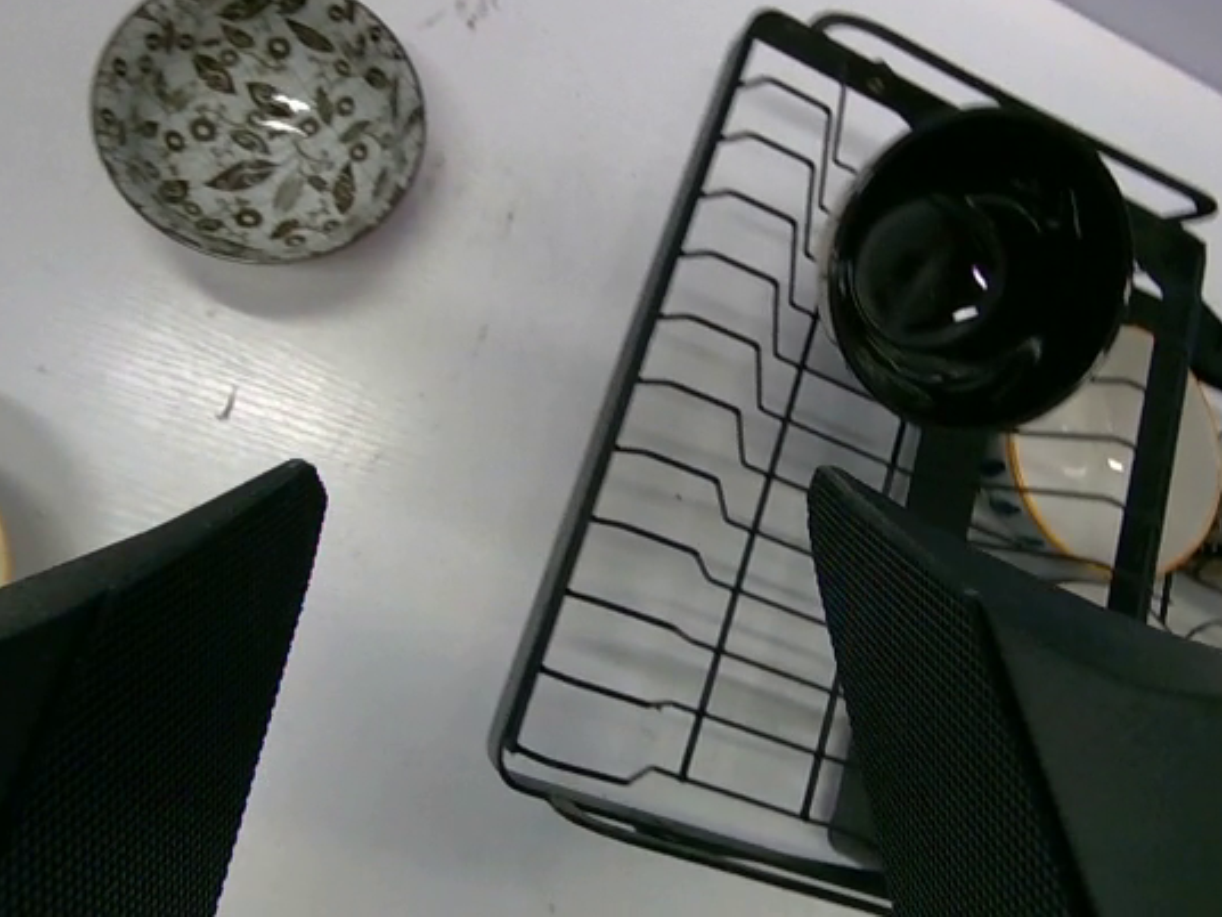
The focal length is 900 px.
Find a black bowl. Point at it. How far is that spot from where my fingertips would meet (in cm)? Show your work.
Where the fingertips would meet: at (560, 481), depth ≈ 14.9 cm
Black bowl: at (981, 242), depth ≈ 33.6 cm
Forward = object depth − fingertip depth = 33.6 − 14.9 = 18.7 cm
Right of the fingertips ≈ 15.2 cm
Down from the fingertips ≈ -6.8 cm
Straight-line distance = √(forward² + right² + down²) = √(18.7² + 15.2² + (-6.8)²) = 25.0 cm
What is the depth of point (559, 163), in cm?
41.9
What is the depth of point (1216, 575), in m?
0.420
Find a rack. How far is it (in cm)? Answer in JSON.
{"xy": [673, 712], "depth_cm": 39.0}
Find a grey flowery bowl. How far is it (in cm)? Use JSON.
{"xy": [258, 106], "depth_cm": 37.3}
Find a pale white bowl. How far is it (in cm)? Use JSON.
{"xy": [1068, 459], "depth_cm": 37.8}
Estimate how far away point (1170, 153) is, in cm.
52.4
